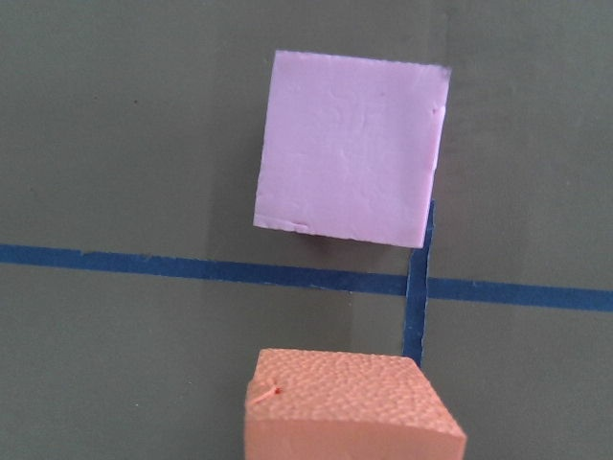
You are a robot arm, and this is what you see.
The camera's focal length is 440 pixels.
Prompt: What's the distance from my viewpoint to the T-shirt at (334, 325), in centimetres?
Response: not in this picture

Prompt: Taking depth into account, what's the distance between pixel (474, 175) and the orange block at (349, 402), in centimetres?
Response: about 12.1 centimeters

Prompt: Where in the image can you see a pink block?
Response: (349, 148)

